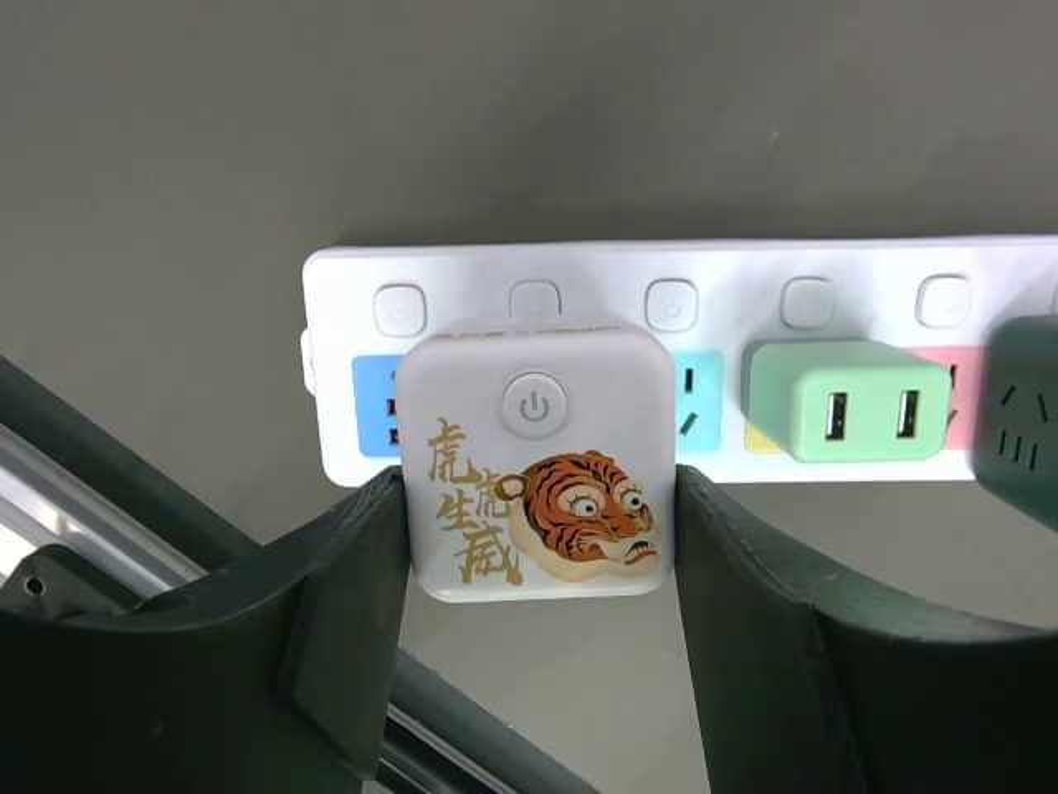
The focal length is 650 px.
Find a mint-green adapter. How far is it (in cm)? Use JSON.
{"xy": [847, 399], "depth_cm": 17.1}
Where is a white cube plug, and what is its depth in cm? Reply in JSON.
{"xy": [538, 462], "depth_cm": 13.1}
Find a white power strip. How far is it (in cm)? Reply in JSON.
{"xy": [860, 267], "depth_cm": 19.4}
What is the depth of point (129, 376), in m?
0.236
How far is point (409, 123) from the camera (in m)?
0.213
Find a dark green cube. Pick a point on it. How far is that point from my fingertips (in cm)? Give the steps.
Where the fingertips would meet: pixel (541, 481), depth ≈ 14.9 cm
Dark green cube: pixel (1034, 416), depth ≈ 18.1 cm
Ahead = object depth - fingertip depth = 18.1 - 14.9 = 3.2 cm
Right of the fingertips ≈ 14.0 cm
Down from the fingertips ≈ -1.4 cm
Total distance = √(ahead² + right² + down²) = √(3.2² + 14.0² + (-1.4)²) = 14.4 cm
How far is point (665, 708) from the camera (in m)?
0.267
